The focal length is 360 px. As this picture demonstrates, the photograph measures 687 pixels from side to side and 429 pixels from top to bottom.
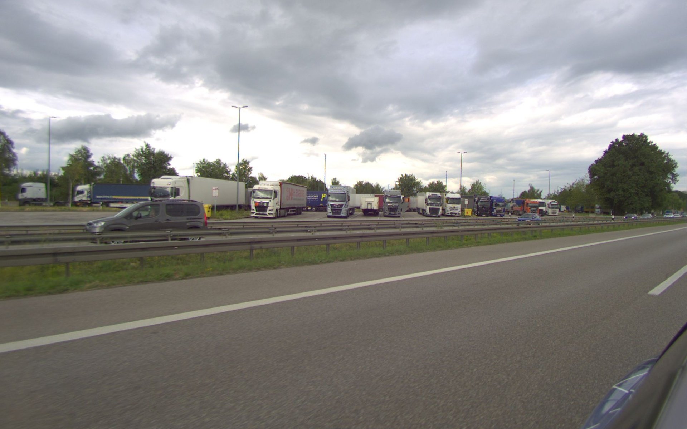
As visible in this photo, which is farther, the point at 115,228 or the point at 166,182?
the point at 166,182

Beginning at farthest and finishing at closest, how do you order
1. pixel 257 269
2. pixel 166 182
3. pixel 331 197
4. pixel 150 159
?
pixel 150 159
pixel 331 197
pixel 166 182
pixel 257 269

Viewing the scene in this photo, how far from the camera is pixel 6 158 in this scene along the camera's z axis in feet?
133

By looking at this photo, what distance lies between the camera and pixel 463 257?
11252mm

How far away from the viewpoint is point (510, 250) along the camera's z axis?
13.2 metres

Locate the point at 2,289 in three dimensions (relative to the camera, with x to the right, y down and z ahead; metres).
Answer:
(-5.72, 1.29, 6.04)

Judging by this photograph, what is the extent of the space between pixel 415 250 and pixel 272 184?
28.9 metres

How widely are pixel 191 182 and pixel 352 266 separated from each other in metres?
29.8

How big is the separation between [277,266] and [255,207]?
28786mm

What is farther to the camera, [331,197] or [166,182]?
[331,197]

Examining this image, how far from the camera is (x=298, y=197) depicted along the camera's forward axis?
47.8 metres

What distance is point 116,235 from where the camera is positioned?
36.5 ft

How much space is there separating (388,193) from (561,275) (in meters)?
44.1

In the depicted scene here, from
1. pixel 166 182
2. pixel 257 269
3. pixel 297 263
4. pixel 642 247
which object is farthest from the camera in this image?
pixel 166 182

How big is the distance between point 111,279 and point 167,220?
7.68 m

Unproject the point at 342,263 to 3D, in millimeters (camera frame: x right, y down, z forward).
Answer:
(91, 1425, 9848)

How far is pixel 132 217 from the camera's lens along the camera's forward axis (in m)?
13.5

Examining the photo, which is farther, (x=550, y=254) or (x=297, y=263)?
(x=550, y=254)

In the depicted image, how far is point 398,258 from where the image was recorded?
10826mm

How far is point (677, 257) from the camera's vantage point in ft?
37.9

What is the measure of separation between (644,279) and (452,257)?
460 centimetres

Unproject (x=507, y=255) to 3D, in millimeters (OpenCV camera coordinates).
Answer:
(5641, 1435, 11857)

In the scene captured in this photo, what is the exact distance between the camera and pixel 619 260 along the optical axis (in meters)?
10.8
